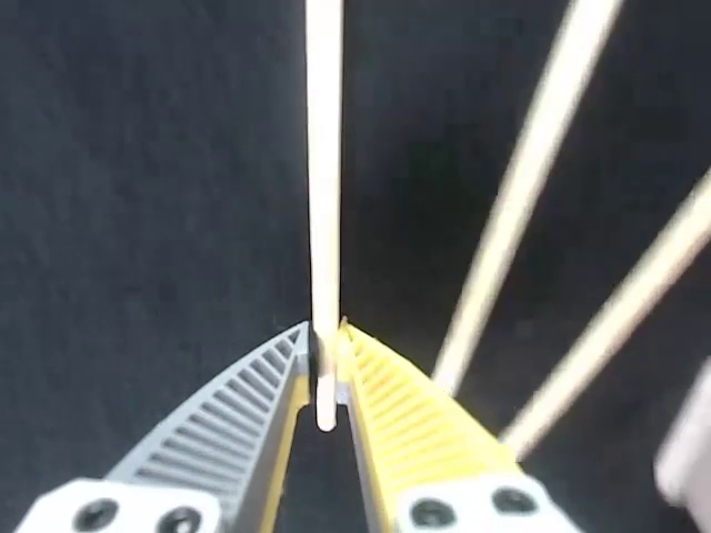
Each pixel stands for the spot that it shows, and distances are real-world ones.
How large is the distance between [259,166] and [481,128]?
0.051m

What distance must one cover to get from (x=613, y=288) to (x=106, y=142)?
0.128 metres

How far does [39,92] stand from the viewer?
108mm

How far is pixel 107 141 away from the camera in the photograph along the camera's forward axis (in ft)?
0.374

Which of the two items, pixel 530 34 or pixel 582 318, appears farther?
pixel 582 318

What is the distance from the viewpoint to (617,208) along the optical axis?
0.381ft

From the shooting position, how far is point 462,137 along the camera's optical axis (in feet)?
0.362

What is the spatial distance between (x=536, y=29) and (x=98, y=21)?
0.282 ft

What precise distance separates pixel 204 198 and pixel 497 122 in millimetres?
69

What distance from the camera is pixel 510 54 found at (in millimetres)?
101

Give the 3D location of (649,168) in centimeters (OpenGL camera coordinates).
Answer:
(6.7, 2.0, -11.1)

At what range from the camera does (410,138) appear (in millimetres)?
111

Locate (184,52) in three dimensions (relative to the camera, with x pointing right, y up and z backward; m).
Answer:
(-0.032, 0.043, -0.103)

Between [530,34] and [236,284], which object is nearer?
[530,34]

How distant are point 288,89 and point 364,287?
2.12 inches

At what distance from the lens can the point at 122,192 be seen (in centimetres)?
12.1

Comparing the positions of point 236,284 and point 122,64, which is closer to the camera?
point 122,64

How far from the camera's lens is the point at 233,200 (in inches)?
4.81

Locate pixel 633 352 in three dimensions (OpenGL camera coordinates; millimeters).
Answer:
(82, -26, -143)

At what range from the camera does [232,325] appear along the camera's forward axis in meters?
0.145

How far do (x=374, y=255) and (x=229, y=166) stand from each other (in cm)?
4.2
